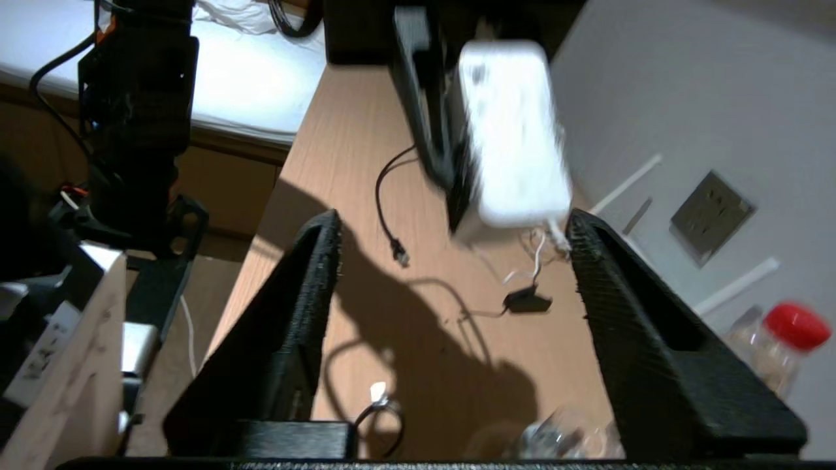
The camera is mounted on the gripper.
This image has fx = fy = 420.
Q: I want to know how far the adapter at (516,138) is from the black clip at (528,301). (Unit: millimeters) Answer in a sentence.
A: distance from the adapter at (516,138) to the black clip at (528,301) is roughly 460 mm
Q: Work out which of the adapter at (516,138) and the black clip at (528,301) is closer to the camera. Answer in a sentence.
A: Between the adapter at (516,138) and the black clip at (528,301), the one closer to the camera is the adapter.
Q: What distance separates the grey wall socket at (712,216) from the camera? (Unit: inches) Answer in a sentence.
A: The depth of the grey wall socket at (712,216) is 23.7 in.
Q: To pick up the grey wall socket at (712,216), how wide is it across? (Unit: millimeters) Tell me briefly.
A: The grey wall socket at (712,216) measures 104 mm across.
